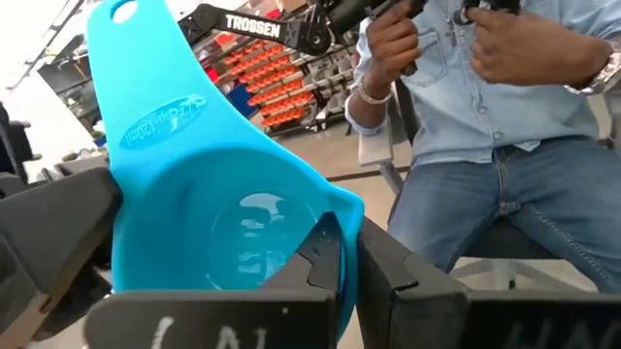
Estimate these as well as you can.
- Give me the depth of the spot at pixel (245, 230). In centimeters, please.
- 12.8cm
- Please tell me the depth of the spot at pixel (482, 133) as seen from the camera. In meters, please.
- 0.734m
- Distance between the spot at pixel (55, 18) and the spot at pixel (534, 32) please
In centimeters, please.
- 478.4cm
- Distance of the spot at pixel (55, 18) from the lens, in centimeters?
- 354.9cm
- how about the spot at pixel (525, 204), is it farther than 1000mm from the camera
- No
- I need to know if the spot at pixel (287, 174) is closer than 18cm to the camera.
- Yes
